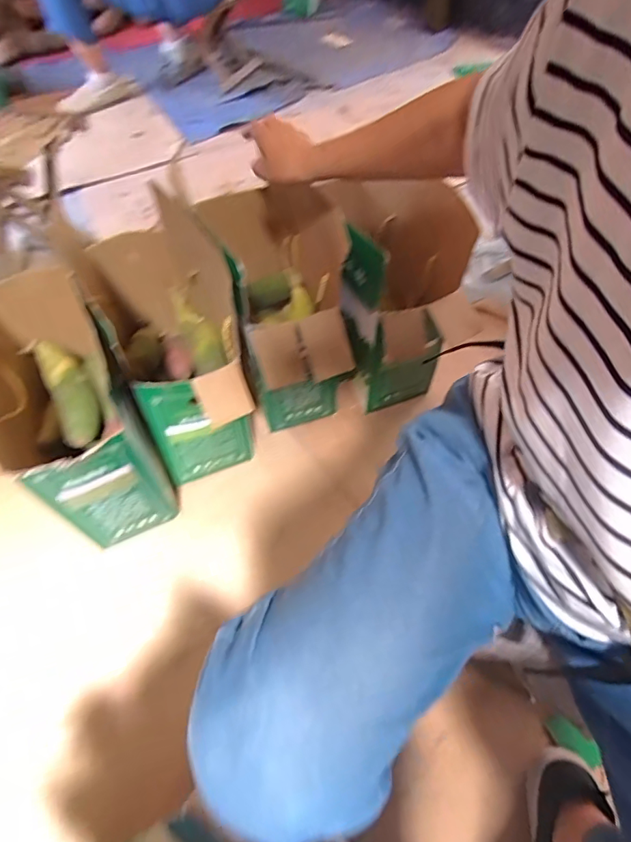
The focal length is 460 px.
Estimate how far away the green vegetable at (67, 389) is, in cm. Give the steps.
Edges: (44, 341), (83, 450)
Real span: about 18.9 cm
Span in the image = sqrt((83 - 44)^2 + (450 - 341)^2) = 116 px
Depth = focal length * real span / span in the image = 460 * 18.9 / 116 = 74.9 cm
